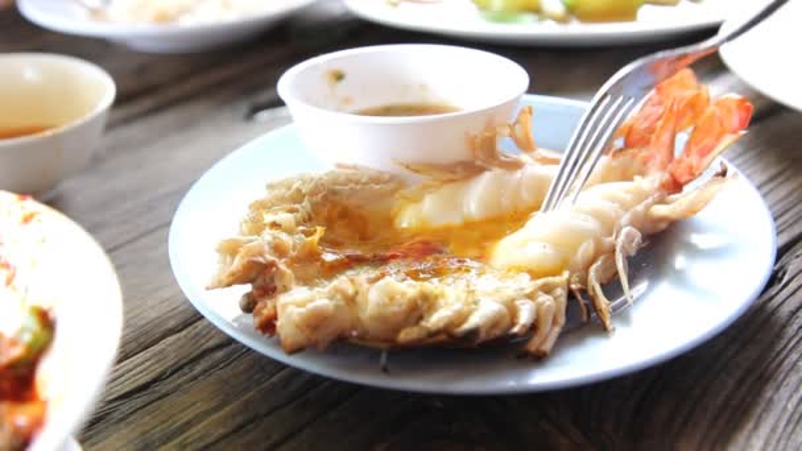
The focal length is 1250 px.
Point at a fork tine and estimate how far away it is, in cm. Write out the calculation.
Location: (573, 154)
Opposite edges: (545, 210), (604, 95)
Size in the image = √((604 - 545)² + (210 - 95)²) = 129 px
Real size ≈ 5.1 cm
Depth = focal length × real size / size in the image = 1250 × 5.1 / 129 = 49.4 cm
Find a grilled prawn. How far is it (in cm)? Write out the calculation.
Location: (472, 234)
Opposite edges: (211, 285), (741, 131)
Size in the image = √((741 - 211)² + (285 - 131)²) = 552 px
Real size ≈ 20.4 cm
Depth = focal length × real size / size in the image = 1250 × 20.4 / 552 = 46.2 cm
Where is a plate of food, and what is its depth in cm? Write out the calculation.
Location: (480, 244)
Opposite edges: (174, 260), (771, 234)
Size in the image = √((771 - 174)² + (260 - 234)²) = 598 px
Real size ≈ 21.8 cm
Depth = focal length × real size / size in the image = 1250 × 21.8 / 598 = 45.6 cm
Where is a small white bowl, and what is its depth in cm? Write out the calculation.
Location: (395, 85)
Opposite edges: (289, 108), (526, 87)
Size in the image = √((526 - 289)² + (108 - 87)²) = 238 px
Real size ≈ 10.1 cm
Depth = focal length × real size / size in the image = 1250 × 10.1 / 238 = 53.0 cm
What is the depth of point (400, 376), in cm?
40.0
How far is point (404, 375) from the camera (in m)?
0.40
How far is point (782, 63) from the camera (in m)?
0.62
